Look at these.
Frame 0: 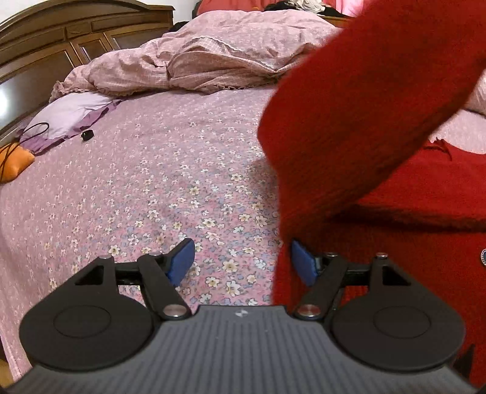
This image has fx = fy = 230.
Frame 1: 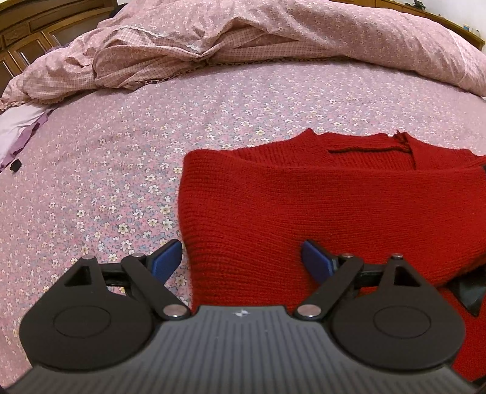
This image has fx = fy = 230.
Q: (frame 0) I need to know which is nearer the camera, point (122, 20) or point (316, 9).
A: point (122, 20)
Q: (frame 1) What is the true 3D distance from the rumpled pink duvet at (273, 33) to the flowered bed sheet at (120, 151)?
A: 0.386 meters
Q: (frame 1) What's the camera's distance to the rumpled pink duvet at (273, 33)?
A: 0.401 meters
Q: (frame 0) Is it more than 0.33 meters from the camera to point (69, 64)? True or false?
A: true
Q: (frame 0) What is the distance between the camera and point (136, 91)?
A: 0.689 meters
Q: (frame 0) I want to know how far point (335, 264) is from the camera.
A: 0.089 meters
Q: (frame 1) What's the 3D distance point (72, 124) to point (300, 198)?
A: 0.492 meters
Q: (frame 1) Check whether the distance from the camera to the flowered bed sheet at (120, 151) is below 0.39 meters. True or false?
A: true
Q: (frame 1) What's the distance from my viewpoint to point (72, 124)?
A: 0.383 meters
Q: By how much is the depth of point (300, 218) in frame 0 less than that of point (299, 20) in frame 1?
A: 0.251 meters
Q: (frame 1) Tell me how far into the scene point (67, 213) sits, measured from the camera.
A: 0.213 meters
